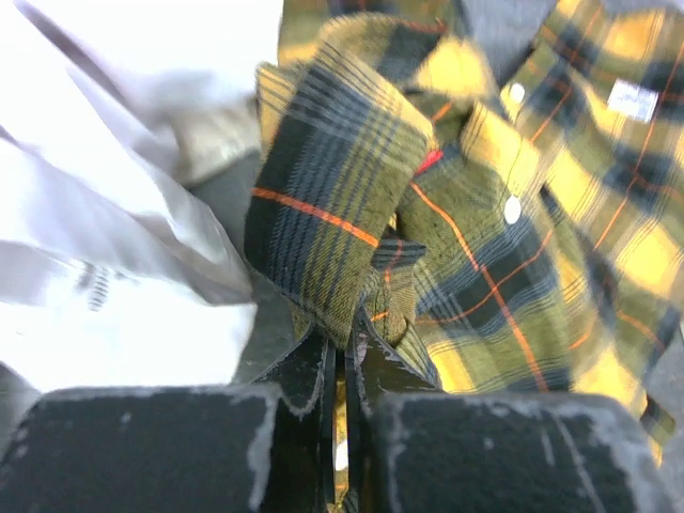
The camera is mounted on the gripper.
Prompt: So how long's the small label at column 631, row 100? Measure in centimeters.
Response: 4.3 cm

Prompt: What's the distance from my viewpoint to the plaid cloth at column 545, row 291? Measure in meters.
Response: 0.252 m

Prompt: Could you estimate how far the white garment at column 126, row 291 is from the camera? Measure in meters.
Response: 0.213 m

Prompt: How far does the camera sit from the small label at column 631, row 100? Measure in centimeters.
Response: 40.5 cm

